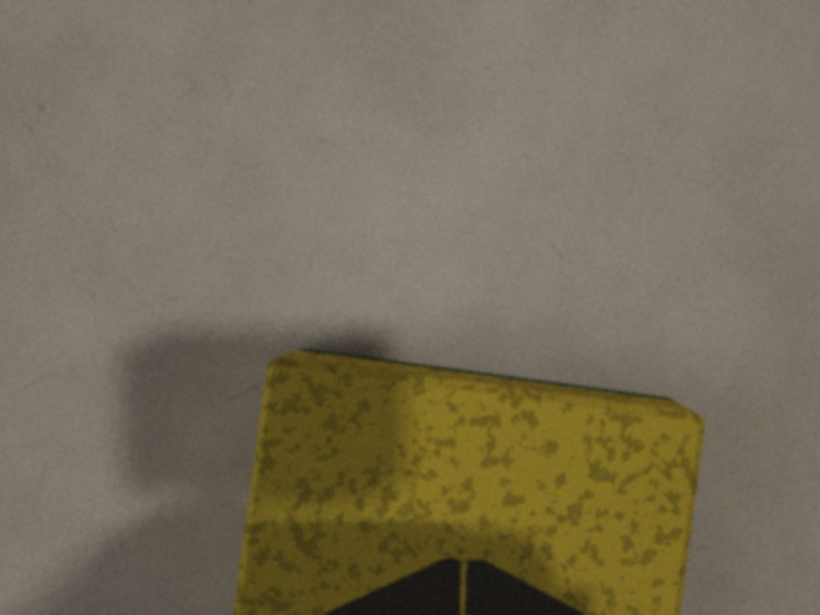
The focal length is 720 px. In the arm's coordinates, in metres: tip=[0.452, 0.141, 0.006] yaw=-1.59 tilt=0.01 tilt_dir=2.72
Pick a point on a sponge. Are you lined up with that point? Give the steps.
Sponge: pixel (464, 486)
Going straight down, the gripper lands at: (466, 522)
Error right in the image ~ -0.001 m
Error up in the image ~ 0.009 m
Image right, in the arm's axes = (cos(yaw), sin(yaw)) = (cos(-1.59), sin(-1.59)) = (-0.019, -1.000)
Image up, in the arm's axes = (-sin(yaw), cos(yaw)) = (1.000, -0.019)
Move = error right * image right + error up * image up = -0.001 * (-0.019, -1.000) + 0.009 * (1.000, -0.019) = (0.009, 0.001) m
New position = tip + move = (0.452, 0.141) + (0.009, 0.001) = (0.461, 0.142) m
Length of the move = sqrt(0.009**2 + 0.001**2) = 0.009 m
Lined up (within 0.02 m)? 0.009 < 0.02, so yes
